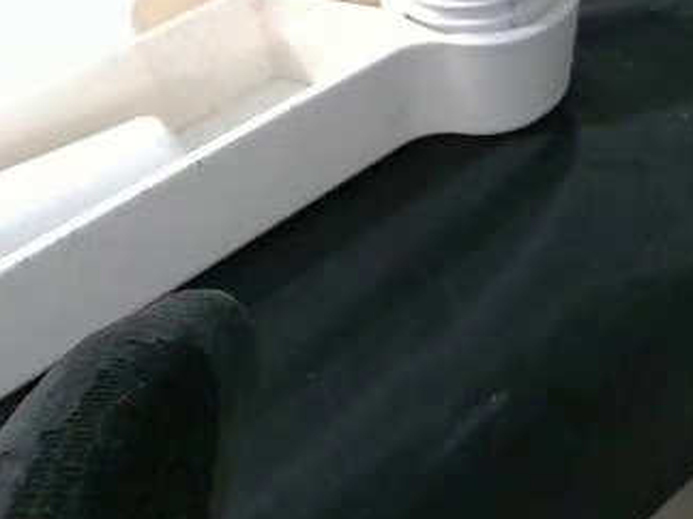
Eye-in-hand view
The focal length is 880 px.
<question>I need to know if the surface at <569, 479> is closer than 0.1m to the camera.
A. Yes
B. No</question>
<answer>B.</answer>
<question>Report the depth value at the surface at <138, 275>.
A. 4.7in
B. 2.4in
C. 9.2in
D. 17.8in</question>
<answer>C.</answer>
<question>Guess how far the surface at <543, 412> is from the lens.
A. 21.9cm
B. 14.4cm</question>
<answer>A.</answer>
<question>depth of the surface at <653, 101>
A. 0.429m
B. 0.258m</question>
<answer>B.</answer>
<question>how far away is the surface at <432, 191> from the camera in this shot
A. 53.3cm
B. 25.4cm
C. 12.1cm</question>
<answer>B.</answer>
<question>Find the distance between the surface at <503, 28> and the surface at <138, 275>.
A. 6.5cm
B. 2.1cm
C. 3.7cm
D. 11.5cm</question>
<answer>D.</answer>
